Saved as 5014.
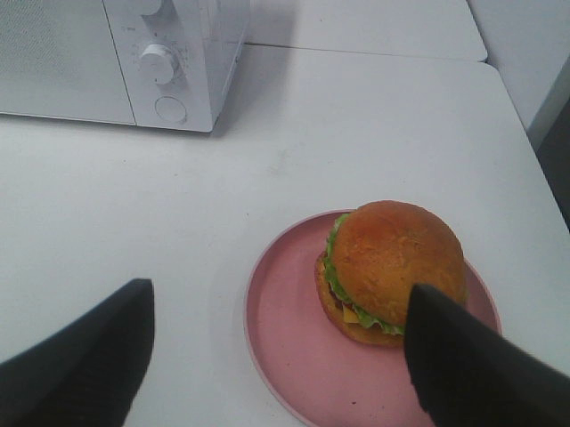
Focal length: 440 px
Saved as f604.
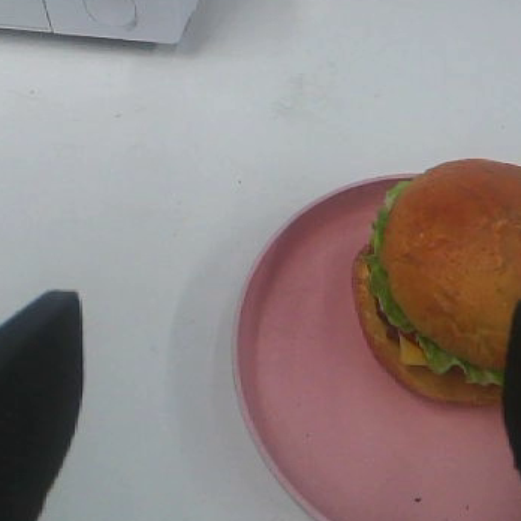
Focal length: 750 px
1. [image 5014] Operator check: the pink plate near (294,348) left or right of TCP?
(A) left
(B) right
B
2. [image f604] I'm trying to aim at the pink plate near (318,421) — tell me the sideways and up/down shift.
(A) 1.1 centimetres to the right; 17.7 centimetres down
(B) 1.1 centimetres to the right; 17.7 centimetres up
A
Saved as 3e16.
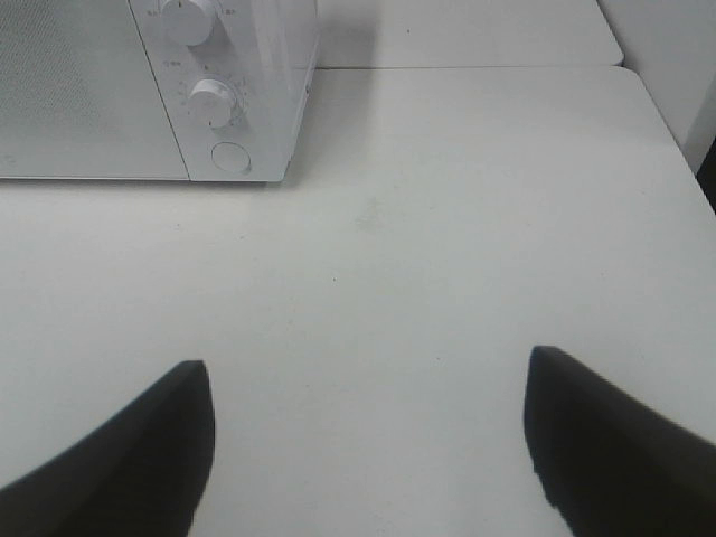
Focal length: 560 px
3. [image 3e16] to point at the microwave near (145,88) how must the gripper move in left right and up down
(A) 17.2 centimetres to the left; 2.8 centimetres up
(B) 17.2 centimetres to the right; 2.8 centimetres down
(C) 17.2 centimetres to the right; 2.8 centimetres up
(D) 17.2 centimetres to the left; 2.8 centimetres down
A
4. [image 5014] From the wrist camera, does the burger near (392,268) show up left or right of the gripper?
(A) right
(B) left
A
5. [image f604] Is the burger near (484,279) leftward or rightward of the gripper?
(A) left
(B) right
B
